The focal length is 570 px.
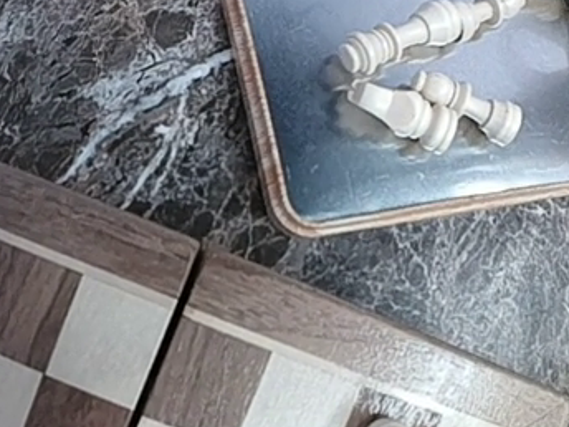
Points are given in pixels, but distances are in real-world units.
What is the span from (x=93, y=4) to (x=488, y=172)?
159 millimetres

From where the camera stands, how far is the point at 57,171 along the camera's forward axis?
0.178 m

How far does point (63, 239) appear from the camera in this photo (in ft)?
0.494

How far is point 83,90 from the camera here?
0.602ft

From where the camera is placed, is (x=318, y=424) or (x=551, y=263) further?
(x=551, y=263)

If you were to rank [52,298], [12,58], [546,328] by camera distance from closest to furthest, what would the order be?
[52,298]
[12,58]
[546,328]

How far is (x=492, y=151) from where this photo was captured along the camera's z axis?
21.2 cm

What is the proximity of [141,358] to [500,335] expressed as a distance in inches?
5.30

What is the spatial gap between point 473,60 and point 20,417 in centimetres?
20.8

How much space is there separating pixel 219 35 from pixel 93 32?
0.045 m

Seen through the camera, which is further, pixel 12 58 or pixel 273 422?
pixel 12 58

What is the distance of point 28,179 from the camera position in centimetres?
15.1

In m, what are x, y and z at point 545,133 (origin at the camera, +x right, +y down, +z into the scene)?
(0.110, -0.034, 0.221)

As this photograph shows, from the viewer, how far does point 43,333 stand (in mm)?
146

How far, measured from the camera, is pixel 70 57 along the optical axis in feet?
0.604

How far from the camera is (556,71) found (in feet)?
0.749

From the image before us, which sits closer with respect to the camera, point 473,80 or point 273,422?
point 273,422

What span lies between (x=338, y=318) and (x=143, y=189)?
76mm

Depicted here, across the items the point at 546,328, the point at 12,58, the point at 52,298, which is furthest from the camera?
the point at 546,328

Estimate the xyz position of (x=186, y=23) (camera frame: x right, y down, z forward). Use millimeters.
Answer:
(-33, -68, 195)

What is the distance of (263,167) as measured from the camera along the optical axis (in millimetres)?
183

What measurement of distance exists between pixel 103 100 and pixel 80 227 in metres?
0.054

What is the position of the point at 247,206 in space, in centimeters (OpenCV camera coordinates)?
(-1.2, -0.2, 19.0)
